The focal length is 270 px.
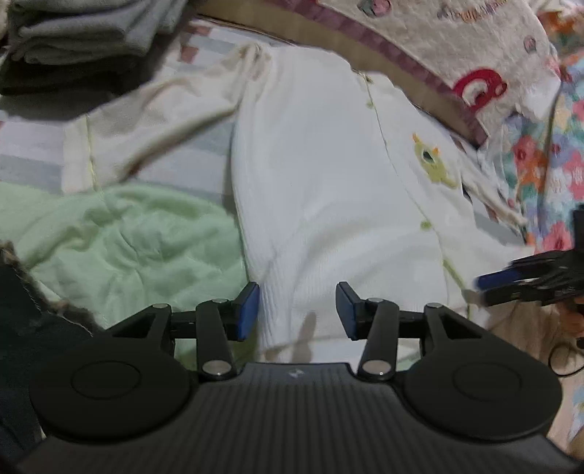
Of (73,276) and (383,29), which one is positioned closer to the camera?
(73,276)

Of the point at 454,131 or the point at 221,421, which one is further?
the point at 454,131

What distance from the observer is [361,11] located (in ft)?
1.587

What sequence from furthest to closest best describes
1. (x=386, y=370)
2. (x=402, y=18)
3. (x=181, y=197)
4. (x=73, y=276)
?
(x=402, y=18) → (x=181, y=197) → (x=73, y=276) → (x=386, y=370)

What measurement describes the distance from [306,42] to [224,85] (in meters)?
0.396

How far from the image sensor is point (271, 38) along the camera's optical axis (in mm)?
556

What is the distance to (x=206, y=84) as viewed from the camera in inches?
12.33

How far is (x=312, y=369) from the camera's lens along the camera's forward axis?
0.211ft

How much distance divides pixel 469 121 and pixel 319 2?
64.6 cm

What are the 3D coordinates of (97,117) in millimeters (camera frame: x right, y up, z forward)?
(-216, 129, 221)

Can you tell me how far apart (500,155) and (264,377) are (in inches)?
41.85

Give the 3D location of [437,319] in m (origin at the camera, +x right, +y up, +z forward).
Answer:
(0.049, -0.029, 0.082)

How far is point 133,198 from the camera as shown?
0.628 feet

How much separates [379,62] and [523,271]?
641 mm

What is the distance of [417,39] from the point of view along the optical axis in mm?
537

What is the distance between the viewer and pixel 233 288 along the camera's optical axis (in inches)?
6.75

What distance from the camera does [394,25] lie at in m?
0.509

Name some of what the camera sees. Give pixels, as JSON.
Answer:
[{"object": "white cardigan", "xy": [329, 190]}]
